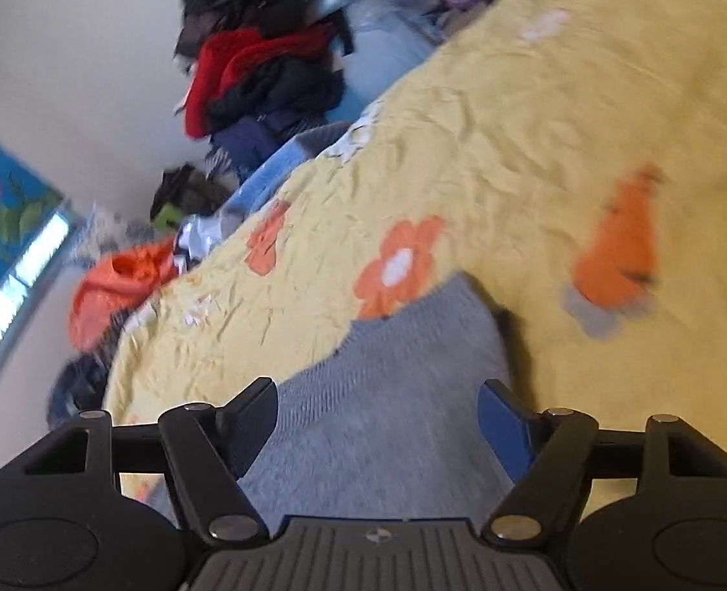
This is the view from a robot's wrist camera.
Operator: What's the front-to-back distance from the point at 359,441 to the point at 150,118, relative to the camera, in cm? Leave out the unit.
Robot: 226.3
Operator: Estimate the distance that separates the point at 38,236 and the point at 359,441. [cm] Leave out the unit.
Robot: 268.0
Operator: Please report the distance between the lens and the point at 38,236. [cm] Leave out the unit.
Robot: 221.2
